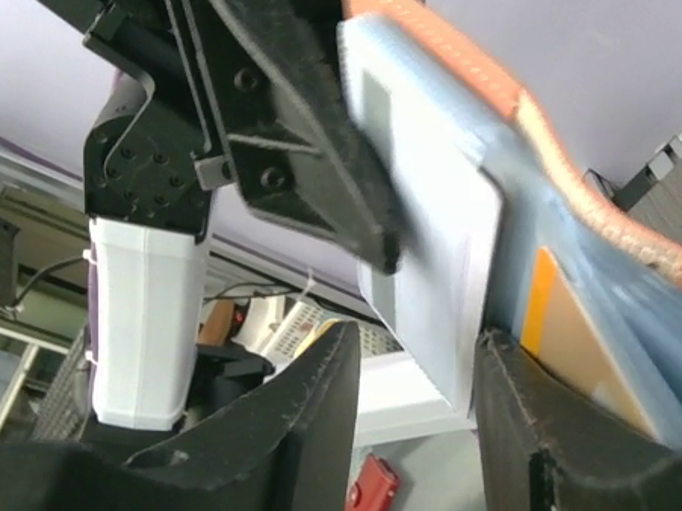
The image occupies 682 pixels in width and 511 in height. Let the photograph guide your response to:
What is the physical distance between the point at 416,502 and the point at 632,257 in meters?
0.72

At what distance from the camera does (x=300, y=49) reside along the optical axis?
0.520ft

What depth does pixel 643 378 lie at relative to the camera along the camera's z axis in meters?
0.09

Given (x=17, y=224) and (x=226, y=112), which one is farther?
(x=17, y=224)

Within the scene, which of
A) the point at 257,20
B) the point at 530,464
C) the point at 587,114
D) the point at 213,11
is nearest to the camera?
the point at 530,464

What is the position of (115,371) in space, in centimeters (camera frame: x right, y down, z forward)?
(-13.2, 6.9, 40.8)

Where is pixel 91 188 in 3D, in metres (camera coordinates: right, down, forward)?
(-0.111, -0.031, 0.313)

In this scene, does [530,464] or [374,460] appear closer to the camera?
[530,464]

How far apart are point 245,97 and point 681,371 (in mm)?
144

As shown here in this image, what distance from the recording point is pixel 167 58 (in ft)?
0.95

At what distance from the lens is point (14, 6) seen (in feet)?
1.97

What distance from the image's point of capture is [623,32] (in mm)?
604

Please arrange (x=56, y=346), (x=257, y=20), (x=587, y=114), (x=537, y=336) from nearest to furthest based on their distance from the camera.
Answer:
(x=537, y=336)
(x=257, y=20)
(x=587, y=114)
(x=56, y=346)

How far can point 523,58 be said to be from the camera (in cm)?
62.3

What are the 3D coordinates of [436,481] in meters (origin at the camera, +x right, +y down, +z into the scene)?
(0.110, 0.256, 0.732)

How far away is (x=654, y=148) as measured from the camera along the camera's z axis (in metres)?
0.69

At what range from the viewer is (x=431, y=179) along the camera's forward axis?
0.12 meters

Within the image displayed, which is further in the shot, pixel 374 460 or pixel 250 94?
pixel 374 460

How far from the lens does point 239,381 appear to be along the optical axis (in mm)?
495

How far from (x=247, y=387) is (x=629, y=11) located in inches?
19.09

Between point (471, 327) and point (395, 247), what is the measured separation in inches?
1.00

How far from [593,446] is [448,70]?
7.2 cm
